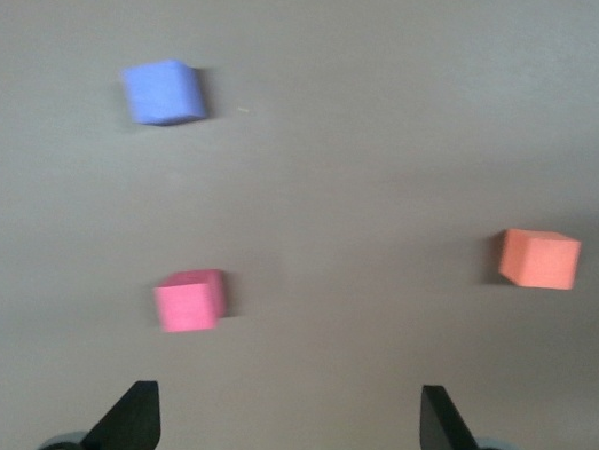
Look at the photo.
distance from camera to the surface at x=233, y=176 - 22 in
estimated depth of the surface at x=347, y=79 - 21 in
more distant of the surface at x=70, y=376 / the surface at x=304, y=8 - The surface at x=70, y=376
depth reading for the surface at x=520, y=211 - 22 in
depth reading for the surface at x=483, y=334 - 23 in
